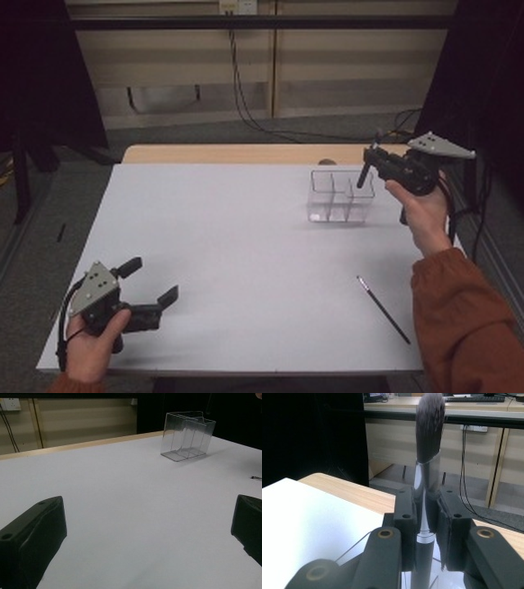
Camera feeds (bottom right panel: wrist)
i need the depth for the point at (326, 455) 159.7 cm
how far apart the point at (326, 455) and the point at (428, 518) 162.9 cm
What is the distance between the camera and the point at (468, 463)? 136.8 cm
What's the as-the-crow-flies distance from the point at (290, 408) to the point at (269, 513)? 116.9 cm
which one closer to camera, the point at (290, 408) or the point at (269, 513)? the point at (269, 513)
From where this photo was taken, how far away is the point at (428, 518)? 9.2 cm
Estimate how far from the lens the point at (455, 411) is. 99.4 cm
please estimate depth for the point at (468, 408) 114.7 cm
